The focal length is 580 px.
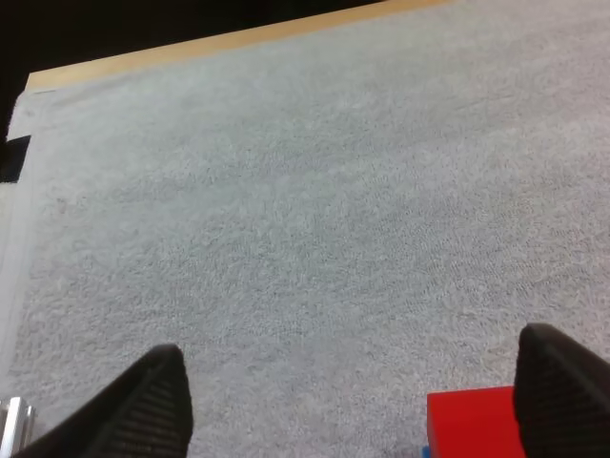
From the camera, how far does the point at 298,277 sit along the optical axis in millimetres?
332

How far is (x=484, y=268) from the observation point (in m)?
0.310

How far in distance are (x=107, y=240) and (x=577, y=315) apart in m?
0.276

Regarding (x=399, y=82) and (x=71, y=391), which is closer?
(x=71, y=391)

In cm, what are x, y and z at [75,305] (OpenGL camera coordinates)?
(-14.1, -3.9, -34.1)

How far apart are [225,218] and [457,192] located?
0.473ft

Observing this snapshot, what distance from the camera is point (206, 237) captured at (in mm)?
361

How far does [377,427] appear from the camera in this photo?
0.275 m

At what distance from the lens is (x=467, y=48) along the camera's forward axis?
0.448 meters

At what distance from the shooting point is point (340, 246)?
33.8 cm

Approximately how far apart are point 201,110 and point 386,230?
0.187 metres

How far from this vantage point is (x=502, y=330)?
292mm

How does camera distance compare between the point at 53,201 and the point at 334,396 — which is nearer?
the point at 334,396

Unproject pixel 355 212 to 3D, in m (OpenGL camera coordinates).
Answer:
(0.023, 0.016, -0.353)

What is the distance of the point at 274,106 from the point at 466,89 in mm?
139

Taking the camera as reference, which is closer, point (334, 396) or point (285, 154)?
point (334, 396)

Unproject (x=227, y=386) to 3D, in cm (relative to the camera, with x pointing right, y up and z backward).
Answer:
(-4.6, -7.5, -29.7)

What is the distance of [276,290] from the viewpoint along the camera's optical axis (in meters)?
0.330

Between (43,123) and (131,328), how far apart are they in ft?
0.718

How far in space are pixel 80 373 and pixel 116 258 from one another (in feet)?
0.249

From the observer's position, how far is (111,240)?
1.209 feet
